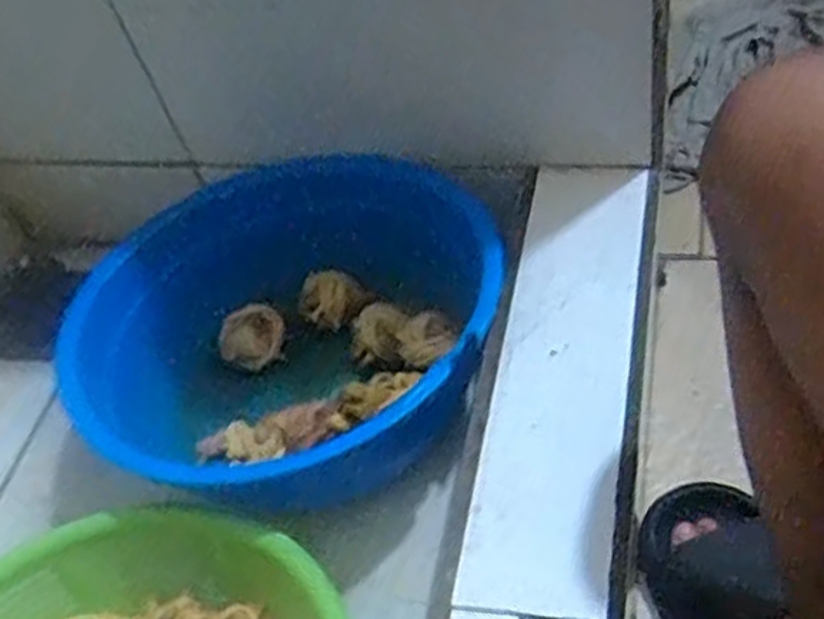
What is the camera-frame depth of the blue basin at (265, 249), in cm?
72.5
